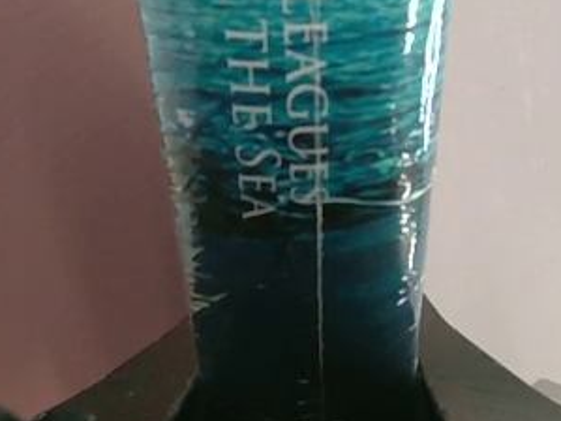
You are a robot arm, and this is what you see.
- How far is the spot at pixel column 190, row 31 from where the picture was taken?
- 6.2 cm
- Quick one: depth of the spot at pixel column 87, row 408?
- 7.9 cm
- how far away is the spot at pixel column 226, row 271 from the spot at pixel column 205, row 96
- 1.9 cm
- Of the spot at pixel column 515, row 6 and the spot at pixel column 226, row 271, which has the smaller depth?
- the spot at pixel column 226, row 271
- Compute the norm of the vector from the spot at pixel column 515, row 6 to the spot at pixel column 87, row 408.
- 87.6 cm
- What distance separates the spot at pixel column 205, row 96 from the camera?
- 6.5 cm
